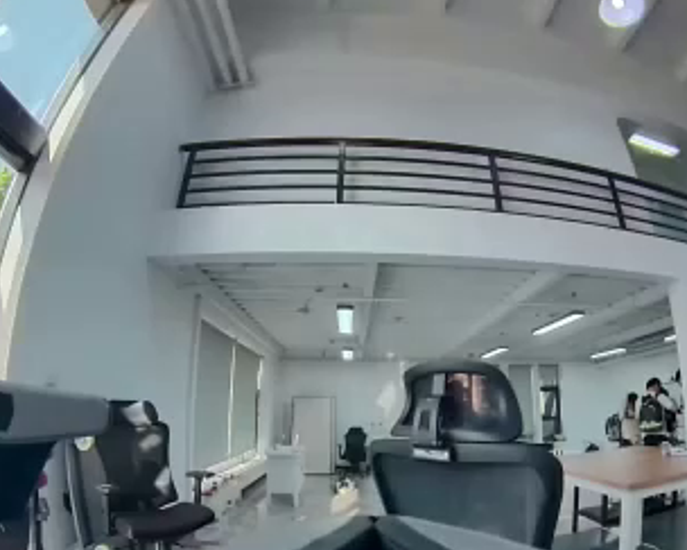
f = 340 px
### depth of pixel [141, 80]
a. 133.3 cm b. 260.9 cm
b

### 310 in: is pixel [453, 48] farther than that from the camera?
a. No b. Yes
a

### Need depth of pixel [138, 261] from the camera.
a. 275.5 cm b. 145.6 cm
a

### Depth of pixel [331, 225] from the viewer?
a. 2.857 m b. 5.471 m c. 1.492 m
a

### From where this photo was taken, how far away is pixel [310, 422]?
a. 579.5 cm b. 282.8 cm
a

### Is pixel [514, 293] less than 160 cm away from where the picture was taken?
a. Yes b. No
b

